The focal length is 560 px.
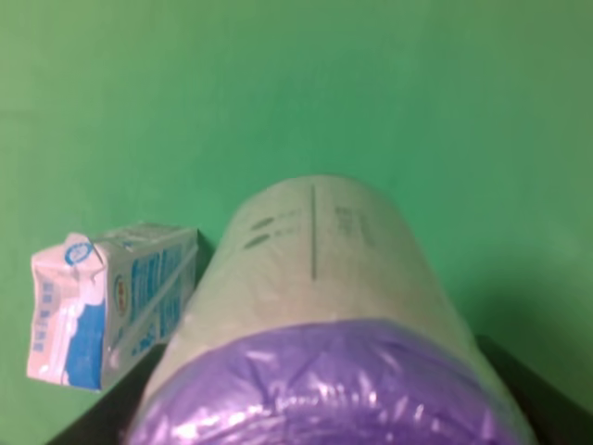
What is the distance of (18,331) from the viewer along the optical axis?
1.169 feet

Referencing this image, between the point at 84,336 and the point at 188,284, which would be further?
the point at 188,284

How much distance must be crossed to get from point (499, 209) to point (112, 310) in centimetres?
20.4

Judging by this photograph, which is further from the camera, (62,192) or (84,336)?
(62,192)

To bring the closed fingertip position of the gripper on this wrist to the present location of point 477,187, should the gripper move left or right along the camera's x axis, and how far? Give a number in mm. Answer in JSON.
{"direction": "right", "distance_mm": 95}

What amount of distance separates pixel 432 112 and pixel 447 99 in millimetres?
10

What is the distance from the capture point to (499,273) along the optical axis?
1.031 ft

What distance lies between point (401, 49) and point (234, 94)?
0.306 feet

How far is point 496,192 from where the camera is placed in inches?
12.05

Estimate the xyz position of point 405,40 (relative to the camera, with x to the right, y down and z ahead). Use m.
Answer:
(0.057, -0.096, 0.299)

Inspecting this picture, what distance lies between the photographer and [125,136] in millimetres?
322

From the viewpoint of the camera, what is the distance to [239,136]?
0.318 m

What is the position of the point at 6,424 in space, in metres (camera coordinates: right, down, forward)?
(-0.194, 0.133, 0.377)

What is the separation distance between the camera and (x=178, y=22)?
0.310 metres

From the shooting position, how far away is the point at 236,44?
30.9 centimetres

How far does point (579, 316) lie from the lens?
0.315 meters

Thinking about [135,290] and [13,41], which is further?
[13,41]

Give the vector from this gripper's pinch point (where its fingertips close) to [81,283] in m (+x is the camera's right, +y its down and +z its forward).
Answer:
(-0.095, -0.004, 0.123)

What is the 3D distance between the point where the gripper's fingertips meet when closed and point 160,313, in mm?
184

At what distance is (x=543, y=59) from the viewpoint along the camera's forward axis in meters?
0.295

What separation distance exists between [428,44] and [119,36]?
167 mm

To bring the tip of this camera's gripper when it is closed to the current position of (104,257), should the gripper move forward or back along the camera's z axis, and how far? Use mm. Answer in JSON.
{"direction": "forward", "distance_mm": 120}

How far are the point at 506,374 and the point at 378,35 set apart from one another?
0.739ft

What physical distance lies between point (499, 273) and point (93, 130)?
0.796 feet

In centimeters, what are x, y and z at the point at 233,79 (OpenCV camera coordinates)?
(-3.6, -8.0, 31.4)
